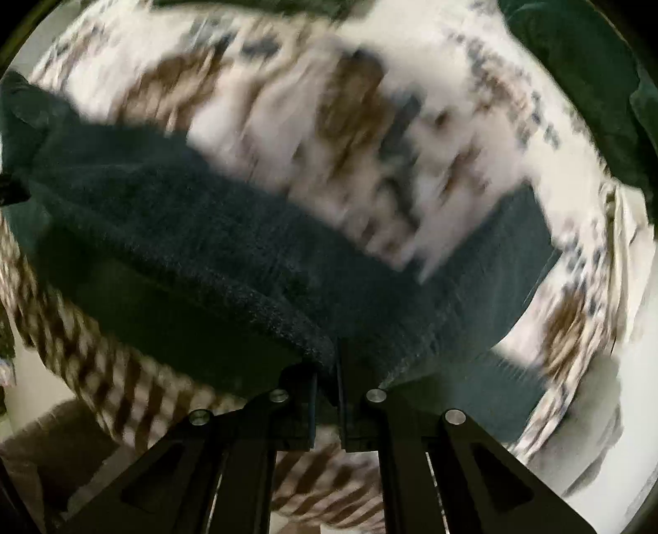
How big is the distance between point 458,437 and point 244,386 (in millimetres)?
104

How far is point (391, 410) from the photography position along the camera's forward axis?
60mm

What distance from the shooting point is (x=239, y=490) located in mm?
35

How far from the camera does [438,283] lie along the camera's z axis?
0.451ft

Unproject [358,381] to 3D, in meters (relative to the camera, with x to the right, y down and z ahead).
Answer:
(0.009, 0.036, 0.075)

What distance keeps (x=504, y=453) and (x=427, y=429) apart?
25 mm

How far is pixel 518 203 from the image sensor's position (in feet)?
0.482

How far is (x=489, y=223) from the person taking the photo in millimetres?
144

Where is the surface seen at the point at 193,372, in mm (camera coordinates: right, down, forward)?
(-72, 55, 113)

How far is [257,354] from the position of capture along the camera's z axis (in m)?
0.116

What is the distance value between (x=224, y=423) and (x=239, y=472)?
0.021 meters

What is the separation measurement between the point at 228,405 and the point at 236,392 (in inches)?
0.42

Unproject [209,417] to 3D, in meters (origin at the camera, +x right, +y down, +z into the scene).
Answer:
(-0.033, 0.041, 0.056)

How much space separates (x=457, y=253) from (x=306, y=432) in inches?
5.08

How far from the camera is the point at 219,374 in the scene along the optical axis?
115 mm

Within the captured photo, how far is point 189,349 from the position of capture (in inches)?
4.45

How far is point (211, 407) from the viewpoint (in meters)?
0.115

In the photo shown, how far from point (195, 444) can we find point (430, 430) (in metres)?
0.063
